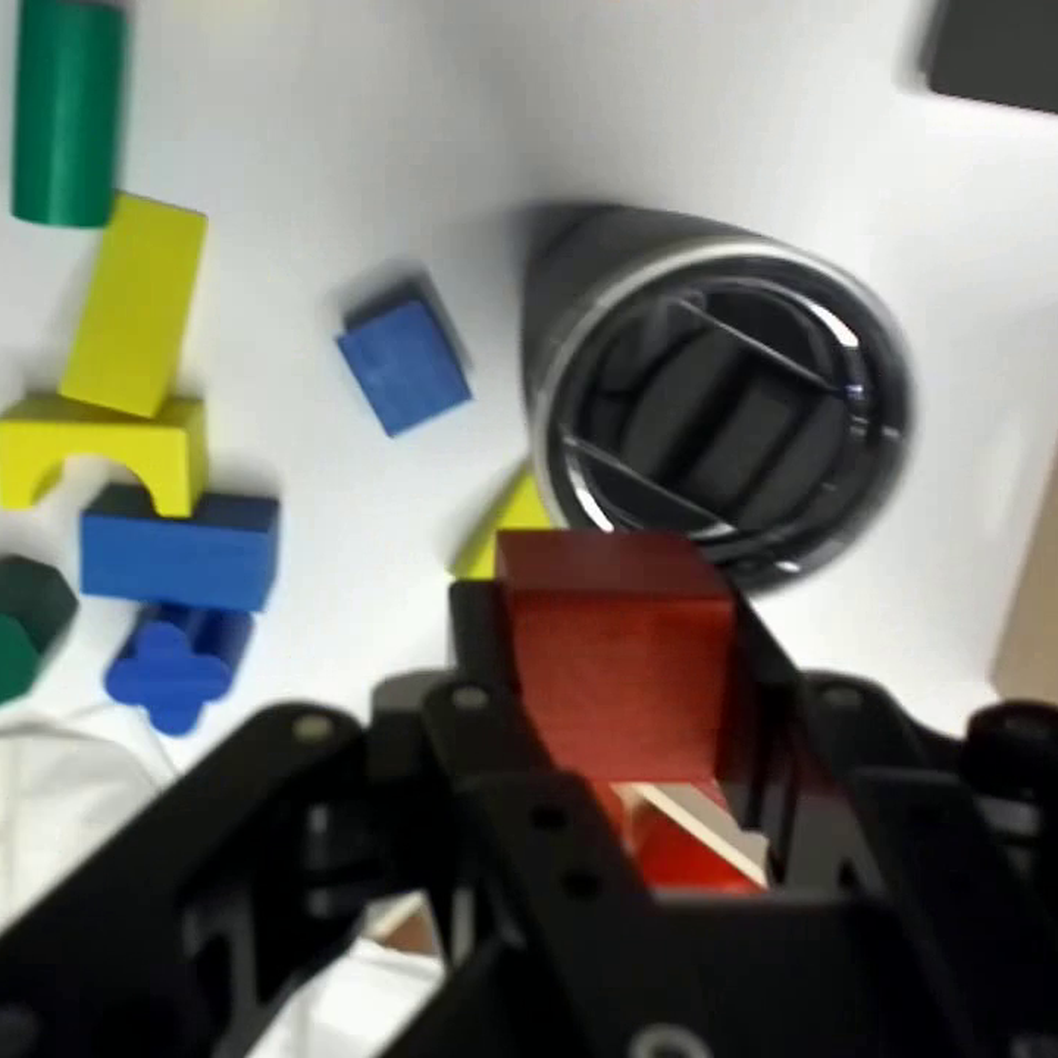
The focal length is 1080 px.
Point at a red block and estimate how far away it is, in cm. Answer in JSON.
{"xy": [616, 669], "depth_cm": 14.7}
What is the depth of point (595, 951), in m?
0.079
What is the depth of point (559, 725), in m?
0.149
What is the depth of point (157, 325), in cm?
33.4
